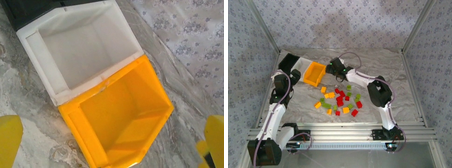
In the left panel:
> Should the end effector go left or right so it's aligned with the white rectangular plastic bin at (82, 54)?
Left.
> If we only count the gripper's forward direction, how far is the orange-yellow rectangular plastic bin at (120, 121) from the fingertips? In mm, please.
195 millimeters.
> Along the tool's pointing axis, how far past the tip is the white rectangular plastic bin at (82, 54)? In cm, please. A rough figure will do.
25 centimeters.
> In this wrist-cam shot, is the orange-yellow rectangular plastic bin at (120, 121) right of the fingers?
Yes.
